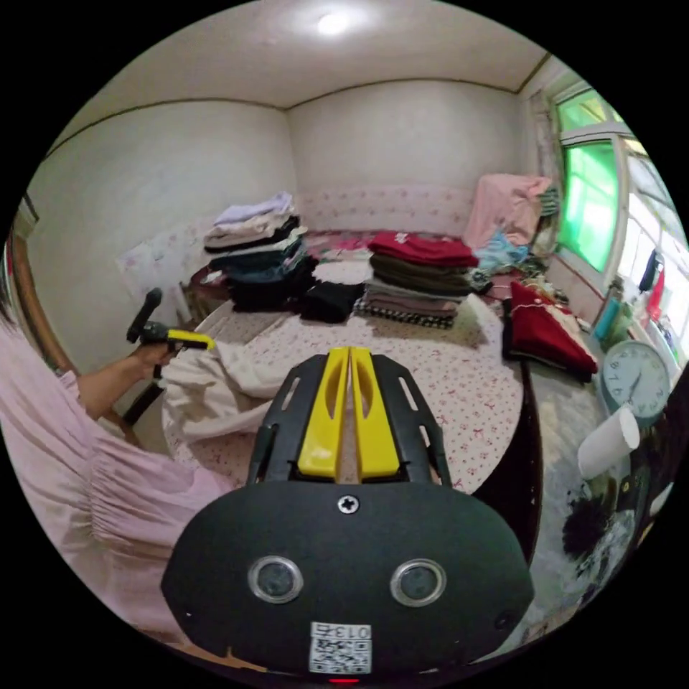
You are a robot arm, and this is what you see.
**Question:** Calculate the distance from the spot at 357,280 to the spot at 307,202.
(A) 12223 mm (B) 23415 mm (C) 6381 mm (D) 3331 mm
**Answer:** D

**Question:** Quick one: how much further out is the spot at 357,280 than the spot at 306,275?
(A) 211 mm (B) 143 mm (C) 97 mm
**Answer:** A

**Question:** what's the real distance the spot at 454,397 to the spot at 517,423
(A) 252 mm (B) 435 mm (C) 145 mm
**Answer:** A

**Question:** Estimate the distance that separates the spot at 306,275 and the spot at 436,348.
(A) 793 mm (B) 1370 mm (C) 4090 mm (D) 2367 mm
**Answer:** A

